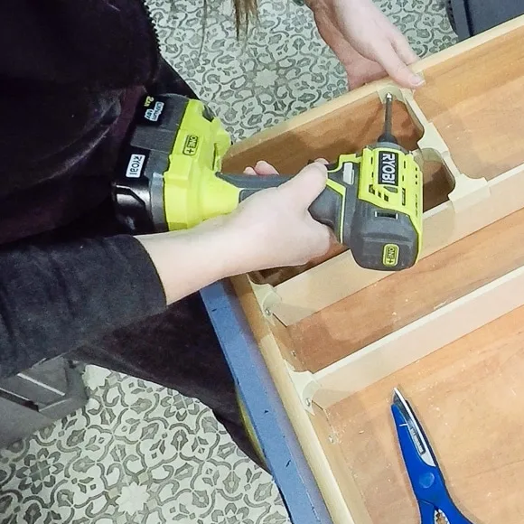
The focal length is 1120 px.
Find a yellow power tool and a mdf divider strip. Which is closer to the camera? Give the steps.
Yellow power tool: at (205, 191), depth: about 83.0 cm
Mdf divider strip: at (500, 192), depth: about 91.9 cm
Comparison: 83.0 < 91.9
Closer to the camera: yellow power tool
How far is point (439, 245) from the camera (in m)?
0.940
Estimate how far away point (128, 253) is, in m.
0.762
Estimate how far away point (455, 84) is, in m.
0.986
